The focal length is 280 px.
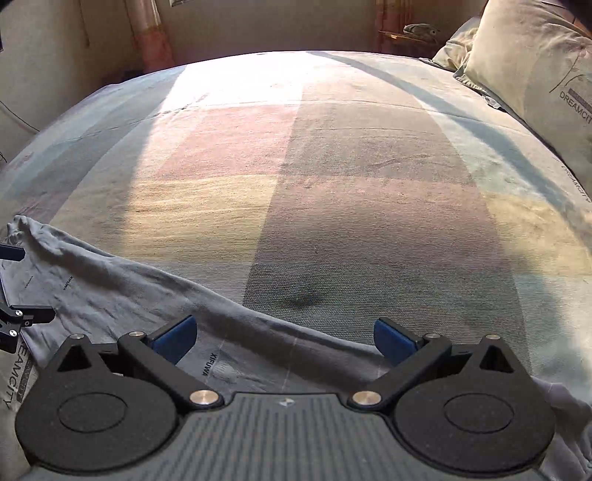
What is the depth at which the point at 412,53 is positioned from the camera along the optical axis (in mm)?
1119

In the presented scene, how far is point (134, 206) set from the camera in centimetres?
29.7

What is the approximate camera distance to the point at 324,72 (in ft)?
2.036

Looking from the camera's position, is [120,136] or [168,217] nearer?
[168,217]

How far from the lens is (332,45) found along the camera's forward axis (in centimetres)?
157.3

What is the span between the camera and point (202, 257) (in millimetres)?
238

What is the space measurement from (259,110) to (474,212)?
383mm

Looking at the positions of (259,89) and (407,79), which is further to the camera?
(407,79)

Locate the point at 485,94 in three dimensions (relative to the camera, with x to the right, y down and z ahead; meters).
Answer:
(0.580, -0.472, 0.548)

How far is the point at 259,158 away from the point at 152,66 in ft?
7.069

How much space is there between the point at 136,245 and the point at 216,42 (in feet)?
7.129

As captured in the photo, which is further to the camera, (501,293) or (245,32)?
(245,32)

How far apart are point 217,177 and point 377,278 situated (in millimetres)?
216

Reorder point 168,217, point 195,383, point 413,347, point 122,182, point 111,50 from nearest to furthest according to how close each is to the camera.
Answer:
point 195,383 → point 413,347 → point 168,217 → point 122,182 → point 111,50

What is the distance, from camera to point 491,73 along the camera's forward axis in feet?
1.485

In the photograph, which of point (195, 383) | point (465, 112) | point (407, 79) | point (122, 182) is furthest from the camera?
point (407, 79)

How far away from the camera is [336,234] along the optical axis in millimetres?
239

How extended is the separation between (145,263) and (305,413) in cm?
23.5

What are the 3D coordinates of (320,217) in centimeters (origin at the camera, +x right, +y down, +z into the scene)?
(3.1, -3.5, 25.4)

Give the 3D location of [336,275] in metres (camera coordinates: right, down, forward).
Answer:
(0.038, 0.016, 0.213)

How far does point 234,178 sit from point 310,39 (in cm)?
196.8

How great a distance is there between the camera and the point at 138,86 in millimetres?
832

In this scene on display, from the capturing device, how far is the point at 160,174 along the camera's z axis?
33.2 centimetres
